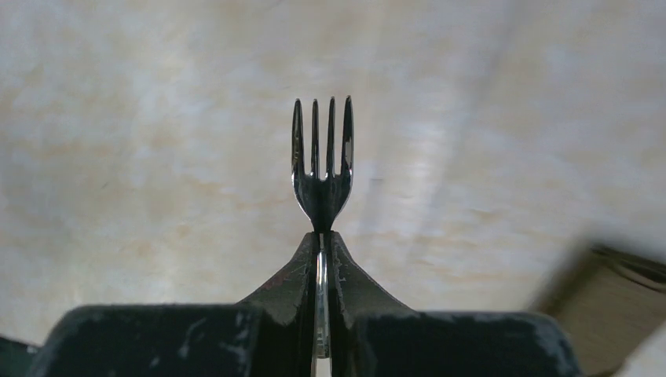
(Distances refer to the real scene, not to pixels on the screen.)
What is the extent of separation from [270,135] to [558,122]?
18.7cm

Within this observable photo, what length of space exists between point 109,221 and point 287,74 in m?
0.20

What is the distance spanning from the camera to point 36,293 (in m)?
0.33

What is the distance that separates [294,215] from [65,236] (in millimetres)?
209

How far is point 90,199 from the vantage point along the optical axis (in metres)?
0.28

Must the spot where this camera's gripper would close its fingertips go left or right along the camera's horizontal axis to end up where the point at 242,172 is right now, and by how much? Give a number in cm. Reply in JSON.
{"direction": "left", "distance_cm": 6.3}

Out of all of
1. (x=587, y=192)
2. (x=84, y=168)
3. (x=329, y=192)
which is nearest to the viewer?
(x=329, y=192)

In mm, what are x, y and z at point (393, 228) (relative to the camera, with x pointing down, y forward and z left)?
(29, 257, -45)

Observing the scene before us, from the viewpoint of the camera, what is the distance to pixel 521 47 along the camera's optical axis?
196 millimetres

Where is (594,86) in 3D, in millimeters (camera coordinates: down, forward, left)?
(-63, 200, -156)

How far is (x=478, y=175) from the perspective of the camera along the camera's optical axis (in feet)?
0.76

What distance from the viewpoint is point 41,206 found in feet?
0.93

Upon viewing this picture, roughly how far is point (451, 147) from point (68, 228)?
0.32 metres

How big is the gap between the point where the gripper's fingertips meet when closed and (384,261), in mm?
136

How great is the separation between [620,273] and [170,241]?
1.137ft

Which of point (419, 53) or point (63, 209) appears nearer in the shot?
point (419, 53)

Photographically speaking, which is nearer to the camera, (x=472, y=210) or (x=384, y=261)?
(x=472, y=210)

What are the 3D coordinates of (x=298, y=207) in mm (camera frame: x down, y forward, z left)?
(13, 258, 27)

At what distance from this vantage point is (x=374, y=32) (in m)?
0.20

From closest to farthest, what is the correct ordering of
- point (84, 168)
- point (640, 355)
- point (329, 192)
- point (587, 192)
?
1. point (329, 192)
2. point (587, 192)
3. point (84, 168)
4. point (640, 355)

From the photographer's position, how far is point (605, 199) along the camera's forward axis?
0.23 meters

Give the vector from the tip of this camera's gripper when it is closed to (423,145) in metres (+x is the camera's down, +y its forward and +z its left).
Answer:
(-0.051, 0.078, -0.064)

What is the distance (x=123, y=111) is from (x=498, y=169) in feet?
0.87

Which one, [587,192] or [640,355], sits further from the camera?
[640,355]

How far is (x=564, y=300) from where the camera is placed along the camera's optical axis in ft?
0.86

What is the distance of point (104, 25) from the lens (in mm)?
215

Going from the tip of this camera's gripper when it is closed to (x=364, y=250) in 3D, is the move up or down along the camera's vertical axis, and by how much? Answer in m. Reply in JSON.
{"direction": "down", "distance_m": 0.026}
